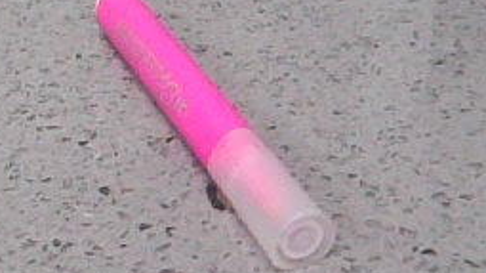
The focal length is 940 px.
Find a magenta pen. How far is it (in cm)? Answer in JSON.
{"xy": [273, 205], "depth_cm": 20.6}
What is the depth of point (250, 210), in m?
0.211
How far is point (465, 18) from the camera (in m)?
0.290
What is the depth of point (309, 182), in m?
0.229
